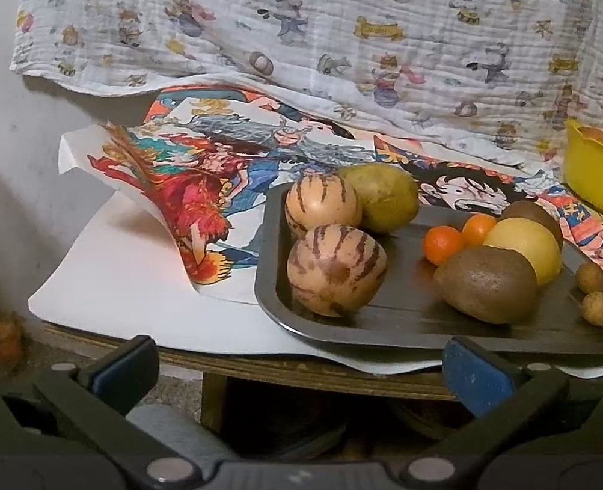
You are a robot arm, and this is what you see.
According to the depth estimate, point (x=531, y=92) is 601 mm from the camera.
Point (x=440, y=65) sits 587 mm from the camera.
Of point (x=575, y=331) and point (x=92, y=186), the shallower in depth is point (x=575, y=331).
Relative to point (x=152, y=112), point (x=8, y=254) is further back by 291 mm.
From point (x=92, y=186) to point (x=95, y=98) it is 159 mm.
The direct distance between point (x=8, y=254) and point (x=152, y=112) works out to 556 mm.
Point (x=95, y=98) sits 640 mm from the camera.
